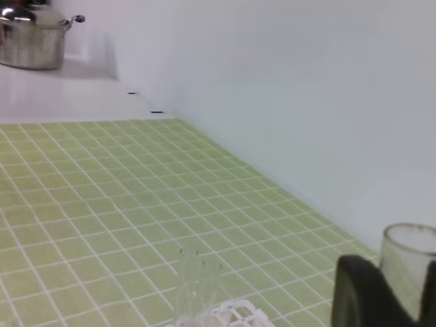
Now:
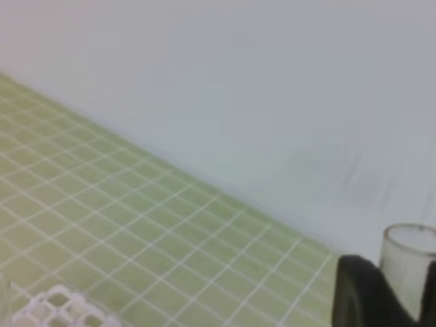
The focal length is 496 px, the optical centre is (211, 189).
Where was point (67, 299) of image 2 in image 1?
[251, 314]
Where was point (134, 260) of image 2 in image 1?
[308, 309]
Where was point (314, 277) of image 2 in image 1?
out of view
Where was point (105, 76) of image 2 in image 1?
[304, 147]
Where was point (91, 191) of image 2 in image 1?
[275, 242]
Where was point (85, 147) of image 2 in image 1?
[274, 206]
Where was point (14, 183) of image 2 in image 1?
[211, 222]
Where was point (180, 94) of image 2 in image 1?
[375, 169]
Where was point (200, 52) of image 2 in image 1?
[403, 130]
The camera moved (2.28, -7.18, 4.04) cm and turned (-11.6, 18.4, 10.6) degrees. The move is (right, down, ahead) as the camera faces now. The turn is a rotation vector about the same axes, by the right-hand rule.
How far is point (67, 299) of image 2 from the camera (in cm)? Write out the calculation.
In image 1: (251, 314)
Lens distortion: small
Without the rotation = (251, 314) rotated by (11.6, -18.4, -10.6) degrees = (104, 218)
Disparity in y = 218 - 299 = -81 px
Pixels from centre = 218 - 189 = 29 px
Depth = (focal length * move down - pixels from centre * move ahead) / disparity = (496 * (-7.18) - 29 * 4.04) / (-81) = (-3561.28 - 117.16) / (-81) = -3678.44 / (-81) = 45.4 cm
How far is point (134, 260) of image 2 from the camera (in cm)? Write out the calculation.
In image 1: (308, 309)
Lens distortion: small
Without the rotation = (308, 309) rotated by (11.6, -18.4, -10.6) degrees = (158, 201)
Disparity in y = 201 - 260 = -59 px
Pixels from centre = 201 - 189 = 12 px
Depth = (focal length * move down - pixels from centre * move ahead) / disparity = (496 * (-7.18) - 12 * 4.04) / (-59) = (-3561.28 - 48.48) / (-59) = -3609.76 / (-59) = 61.2 cm
